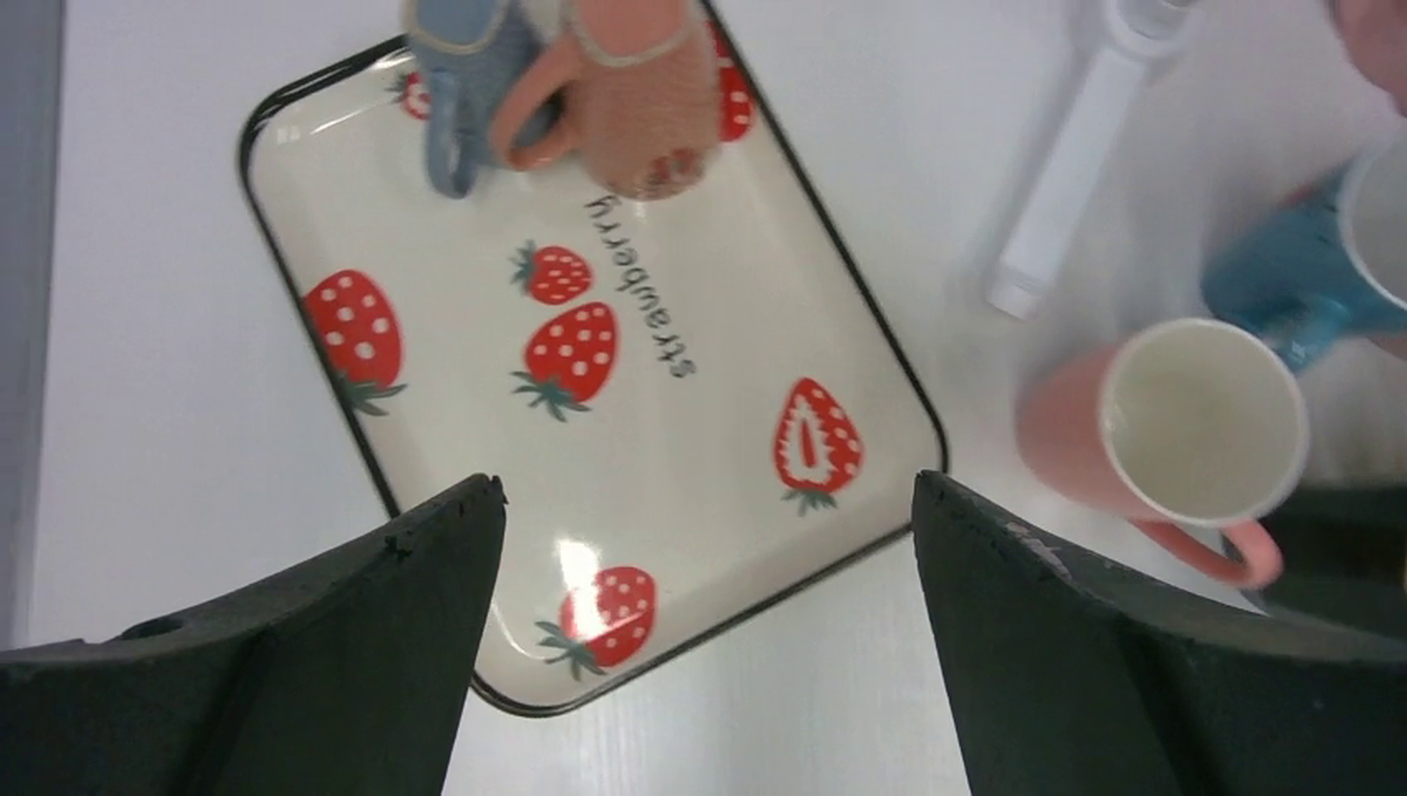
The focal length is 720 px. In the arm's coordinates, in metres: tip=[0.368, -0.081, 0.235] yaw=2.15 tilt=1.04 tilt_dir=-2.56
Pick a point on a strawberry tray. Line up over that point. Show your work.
Strawberry tray: pixel (632, 355)
Going straight down, the gripper lands at: (711, 504)
Gap right in the picture ≈ -0.041 m
Gap up in the picture ≈ 0.077 m
Picture right, in the arm's axes = (cos(yaw), sin(yaw)) = (cos(2.15), sin(2.15)) = (-0.547, 0.837)
Picture up, in the arm's axes = (-sin(yaw), cos(yaw)) = (-0.837, -0.547)
Move = gap right * picture right + gap up * picture up = -0.041 * (-0.547, 0.837) + 0.077 * (-0.837, -0.547) = (-0.042, -0.076) m
Goal = tip + move = (0.368, -0.081) + (-0.042, -0.076) = (0.326, -0.157) m
Length of the move = sqrt((-0.042)^2 + (-0.076)^2) = 0.087 m
Lined up already (within 0.02 m)? 0.087 >= 0.02, so no
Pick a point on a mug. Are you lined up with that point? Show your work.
Mug: pixel (1165, 423)
Going straight down, the gripper lands at: (711, 504)
Gap right in the picture ≈ 0.224 m
Gap up in the picture ≈ 0.036 m
Picture right, in the arm's axes = (cos(yaw), sin(yaw)) = (cos(2.15), sin(2.15)) = (-0.547, 0.837)
Picture up, in the arm's axes = (-sin(yaw), cos(yaw)) = (-0.837, -0.547)
Move = gap right * picture right + gap up * picture up = 0.224 * (-0.547, 0.837) + 0.036 * (-0.837, -0.547) = (-0.153, 0.168) m
Goal = tip + move = (0.368, -0.081) + (-0.153, 0.168) = (0.215, 0.087) m
Length of the move = sqrt((-0.153)^2 + 0.168^2) = 0.227 m
Lined up (within 0.02 m)? 0.227 >= 0.02, so no
